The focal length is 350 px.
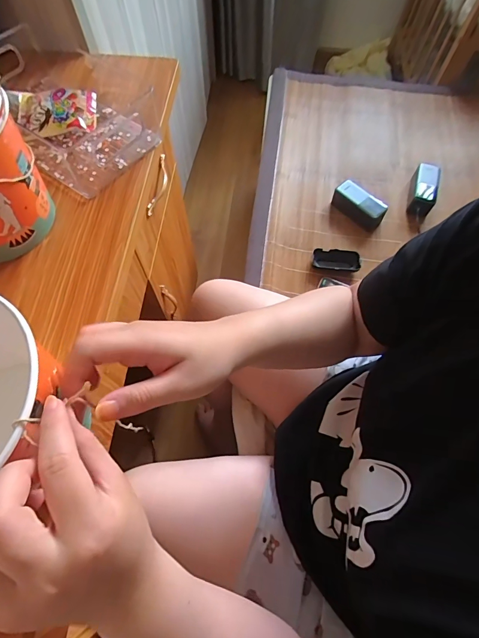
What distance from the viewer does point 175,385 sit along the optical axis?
0.252 meters

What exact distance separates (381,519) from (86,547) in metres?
0.228

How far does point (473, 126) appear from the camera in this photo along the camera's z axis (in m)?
1.055

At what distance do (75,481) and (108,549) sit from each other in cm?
4.0

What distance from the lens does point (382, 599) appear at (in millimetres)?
248

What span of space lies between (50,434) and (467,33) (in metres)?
1.481

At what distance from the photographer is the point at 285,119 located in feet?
3.322

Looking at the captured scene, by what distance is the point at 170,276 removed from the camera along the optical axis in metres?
0.777

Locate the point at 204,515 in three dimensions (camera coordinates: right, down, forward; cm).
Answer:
(-4.8, 26.7, 47.8)

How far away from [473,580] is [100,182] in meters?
0.530

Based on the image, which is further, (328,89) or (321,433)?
(328,89)

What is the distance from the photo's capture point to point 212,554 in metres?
0.447

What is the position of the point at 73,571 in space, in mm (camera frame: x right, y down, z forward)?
(-81, 123, 172)

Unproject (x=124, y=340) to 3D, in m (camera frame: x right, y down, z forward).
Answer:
(-0.081, 0.015, 0.249)

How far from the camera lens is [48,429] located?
0.644ft

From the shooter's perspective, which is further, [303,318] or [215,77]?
[215,77]

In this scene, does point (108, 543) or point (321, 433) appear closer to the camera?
point (108, 543)

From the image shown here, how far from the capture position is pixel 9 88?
1.714 feet

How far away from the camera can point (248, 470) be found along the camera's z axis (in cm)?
53.0

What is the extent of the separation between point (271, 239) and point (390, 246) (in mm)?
293

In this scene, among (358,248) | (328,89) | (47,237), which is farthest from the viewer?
(328,89)

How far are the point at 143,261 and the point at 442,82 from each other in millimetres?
1226

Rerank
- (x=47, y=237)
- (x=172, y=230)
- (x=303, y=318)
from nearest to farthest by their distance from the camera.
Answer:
(x=303, y=318) < (x=47, y=237) < (x=172, y=230)
